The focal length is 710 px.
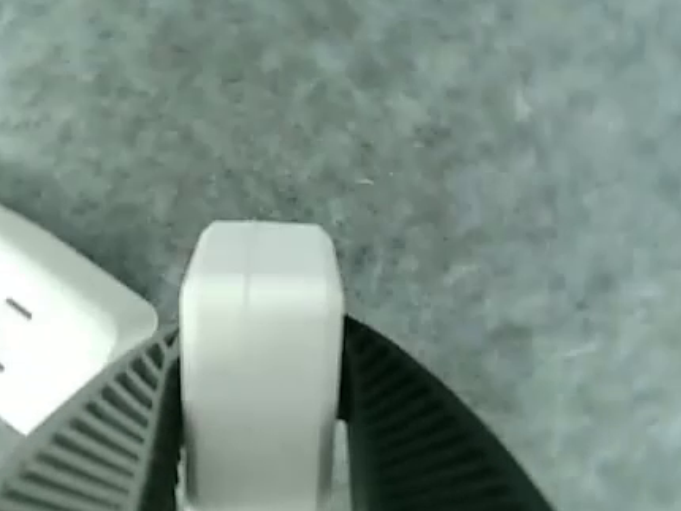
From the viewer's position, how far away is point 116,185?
151 mm

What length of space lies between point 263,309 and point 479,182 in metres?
0.065

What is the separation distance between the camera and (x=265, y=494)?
0.108 metres

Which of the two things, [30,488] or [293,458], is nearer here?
[30,488]

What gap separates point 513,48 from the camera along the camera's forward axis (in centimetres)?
14.0

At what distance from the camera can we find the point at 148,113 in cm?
14.8

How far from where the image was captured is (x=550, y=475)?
0.153m

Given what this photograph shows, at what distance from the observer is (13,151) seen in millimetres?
151

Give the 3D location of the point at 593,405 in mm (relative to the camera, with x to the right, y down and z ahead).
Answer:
(51, 30, 150)

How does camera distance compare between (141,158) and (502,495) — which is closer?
(502,495)

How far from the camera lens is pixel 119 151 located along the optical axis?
0.150 metres

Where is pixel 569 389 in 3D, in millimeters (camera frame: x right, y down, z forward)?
(46, 27, 150)

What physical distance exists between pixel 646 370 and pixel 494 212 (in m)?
0.044

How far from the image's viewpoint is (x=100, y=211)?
0.152 metres

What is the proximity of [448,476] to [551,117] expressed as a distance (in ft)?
0.263

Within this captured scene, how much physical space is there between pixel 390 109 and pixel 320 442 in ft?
0.230

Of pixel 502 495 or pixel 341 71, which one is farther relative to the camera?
pixel 341 71

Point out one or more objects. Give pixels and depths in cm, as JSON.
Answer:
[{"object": "white outlet socket", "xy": [11, 310], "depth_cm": 12.9}]
